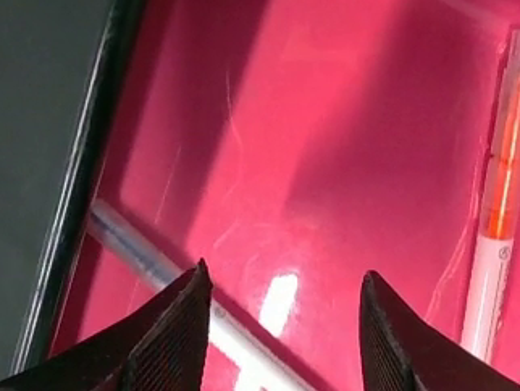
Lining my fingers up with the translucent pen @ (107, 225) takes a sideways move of 5 centimetres left.
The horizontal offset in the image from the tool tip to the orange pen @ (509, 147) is 6 centimetres right.
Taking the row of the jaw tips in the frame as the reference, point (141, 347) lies below it.
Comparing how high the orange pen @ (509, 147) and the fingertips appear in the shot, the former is higher.
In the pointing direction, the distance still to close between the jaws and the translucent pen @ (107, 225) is 2 centimetres.
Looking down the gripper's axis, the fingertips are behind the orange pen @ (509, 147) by 4 centimetres.
